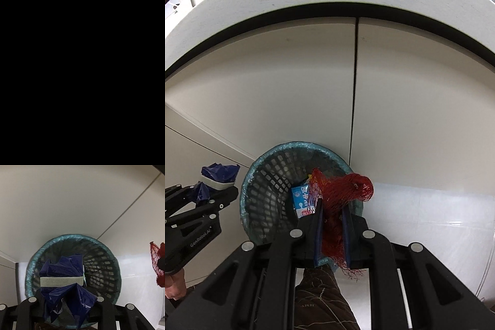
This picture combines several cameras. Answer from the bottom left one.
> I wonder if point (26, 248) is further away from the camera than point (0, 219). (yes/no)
yes
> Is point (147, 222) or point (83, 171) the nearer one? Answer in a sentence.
That would be point (83, 171).
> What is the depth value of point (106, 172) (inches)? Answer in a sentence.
Its depth is about 4.5 inches.
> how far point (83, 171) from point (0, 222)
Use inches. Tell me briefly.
approx 7.8 inches
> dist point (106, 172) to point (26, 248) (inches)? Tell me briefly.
Roughly 14.6 inches in a straight line.
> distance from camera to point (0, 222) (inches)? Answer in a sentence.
It's about 6.7 inches away.
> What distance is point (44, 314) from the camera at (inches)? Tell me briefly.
Roughly 2.4 inches.
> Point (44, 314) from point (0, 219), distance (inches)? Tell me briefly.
Roughly 8.1 inches.
